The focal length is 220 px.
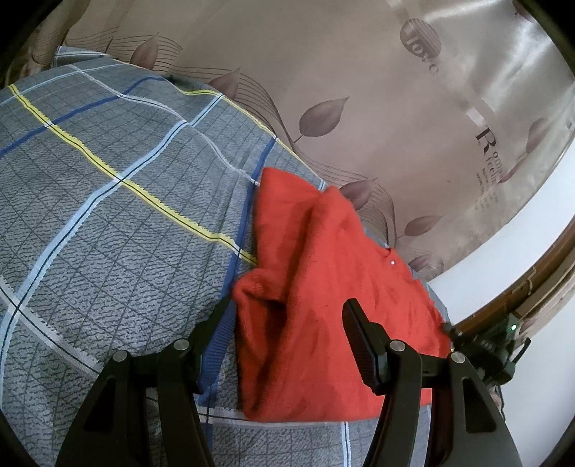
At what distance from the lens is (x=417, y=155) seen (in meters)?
0.31

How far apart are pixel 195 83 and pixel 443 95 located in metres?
0.39

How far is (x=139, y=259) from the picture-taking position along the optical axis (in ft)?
0.33

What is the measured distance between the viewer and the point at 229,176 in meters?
0.20

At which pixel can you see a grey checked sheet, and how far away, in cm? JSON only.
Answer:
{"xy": [108, 216], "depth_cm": 9.6}

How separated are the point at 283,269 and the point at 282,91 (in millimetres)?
265

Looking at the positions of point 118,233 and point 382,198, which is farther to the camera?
point 382,198

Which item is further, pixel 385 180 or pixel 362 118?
pixel 385 180

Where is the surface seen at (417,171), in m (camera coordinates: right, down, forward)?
(0.225, -0.120, 0.326)

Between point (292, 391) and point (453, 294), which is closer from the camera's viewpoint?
point (292, 391)

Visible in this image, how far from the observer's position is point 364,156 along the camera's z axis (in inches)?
13.12

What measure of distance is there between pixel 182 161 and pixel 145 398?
172 mm

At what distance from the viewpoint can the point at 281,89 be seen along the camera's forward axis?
0.27m

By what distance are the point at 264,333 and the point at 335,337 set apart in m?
0.05

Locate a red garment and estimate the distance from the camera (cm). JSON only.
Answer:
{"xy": [334, 302], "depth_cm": 14.6}

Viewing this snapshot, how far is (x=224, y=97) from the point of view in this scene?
25.5 centimetres

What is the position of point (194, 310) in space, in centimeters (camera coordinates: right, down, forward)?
(-5.0, 3.8, 10.6)

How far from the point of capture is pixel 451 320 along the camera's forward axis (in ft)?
2.26

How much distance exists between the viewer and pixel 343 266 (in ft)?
0.60

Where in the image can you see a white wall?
(503,280)
